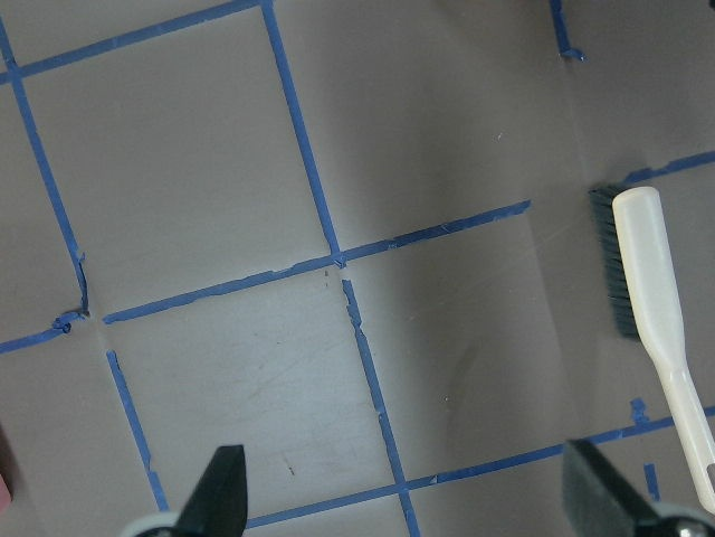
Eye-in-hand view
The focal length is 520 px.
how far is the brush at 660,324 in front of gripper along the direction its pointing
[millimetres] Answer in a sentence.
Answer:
In the gripper's forward direction, the gap from the tips to the brush at 660,324 measures 273 millimetres.
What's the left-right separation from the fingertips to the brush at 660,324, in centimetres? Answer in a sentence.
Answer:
To line the gripper up with the brush at 660,324, it needs to move 23.6 centimetres right.
